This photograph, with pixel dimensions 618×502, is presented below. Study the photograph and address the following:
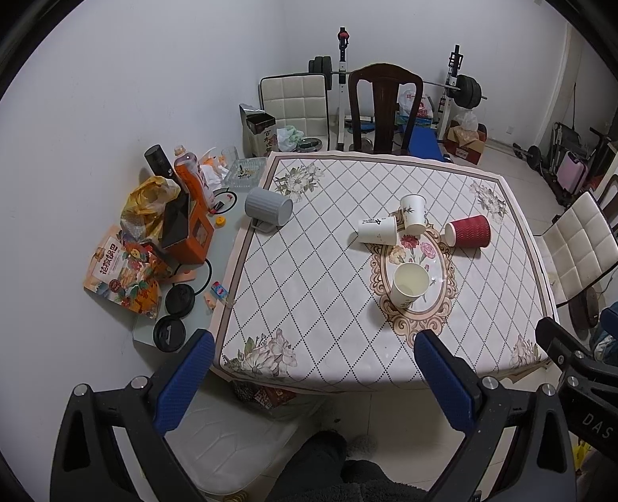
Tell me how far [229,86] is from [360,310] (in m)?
1.129

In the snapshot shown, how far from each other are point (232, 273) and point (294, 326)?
208 millimetres

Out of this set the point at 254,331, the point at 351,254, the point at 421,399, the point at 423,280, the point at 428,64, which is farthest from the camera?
the point at 428,64

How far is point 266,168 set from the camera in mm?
800

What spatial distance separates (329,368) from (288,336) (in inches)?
4.23

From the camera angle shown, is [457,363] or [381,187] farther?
[381,187]

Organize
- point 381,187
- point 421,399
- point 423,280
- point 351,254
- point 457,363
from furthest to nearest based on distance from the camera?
point 421,399 > point 381,187 > point 351,254 > point 423,280 > point 457,363

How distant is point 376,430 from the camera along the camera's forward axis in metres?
0.873

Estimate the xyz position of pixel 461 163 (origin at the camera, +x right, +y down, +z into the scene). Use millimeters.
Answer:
(1503, -884, 1954)

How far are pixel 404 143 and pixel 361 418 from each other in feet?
5.164

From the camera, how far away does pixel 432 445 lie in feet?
2.515

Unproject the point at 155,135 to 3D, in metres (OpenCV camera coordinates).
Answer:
(-0.464, -0.352, 0.570)

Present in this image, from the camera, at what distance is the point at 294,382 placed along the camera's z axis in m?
0.441

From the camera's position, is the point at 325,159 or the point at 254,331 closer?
the point at 254,331

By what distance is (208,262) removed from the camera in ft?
1.993

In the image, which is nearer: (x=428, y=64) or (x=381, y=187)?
(x=381, y=187)

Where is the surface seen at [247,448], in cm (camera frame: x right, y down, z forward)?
(-16.2, 50.2, 45.7)

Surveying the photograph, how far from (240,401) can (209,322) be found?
328mm

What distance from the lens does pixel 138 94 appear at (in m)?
0.447

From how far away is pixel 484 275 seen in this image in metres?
0.515

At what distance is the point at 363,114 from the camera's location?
2.245 metres

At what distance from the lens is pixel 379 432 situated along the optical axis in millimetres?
863

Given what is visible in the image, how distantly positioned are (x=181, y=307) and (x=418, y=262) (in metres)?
0.585
